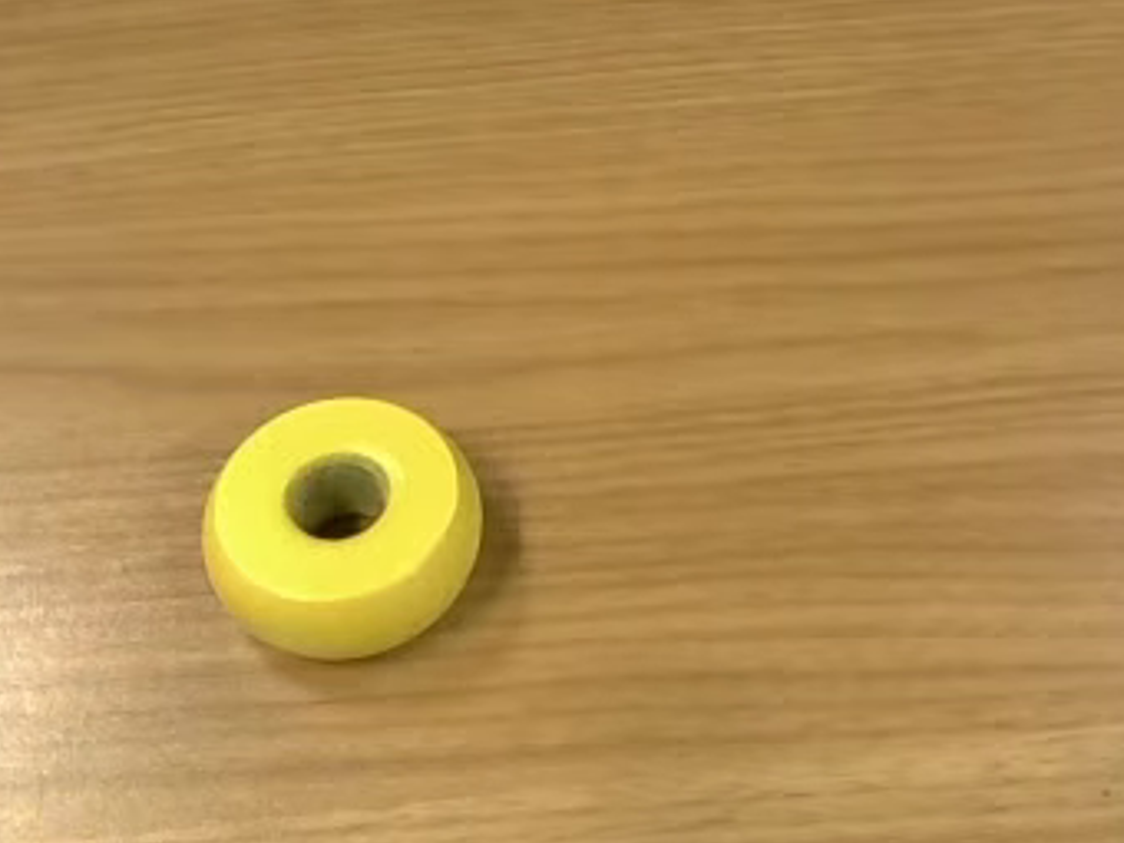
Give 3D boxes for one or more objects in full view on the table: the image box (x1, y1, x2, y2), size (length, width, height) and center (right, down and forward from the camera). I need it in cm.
yellow ring: [202, 397, 483, 661], [4.5, 4.4, 2.3], [-3.7, 2.1, 23.3] cm

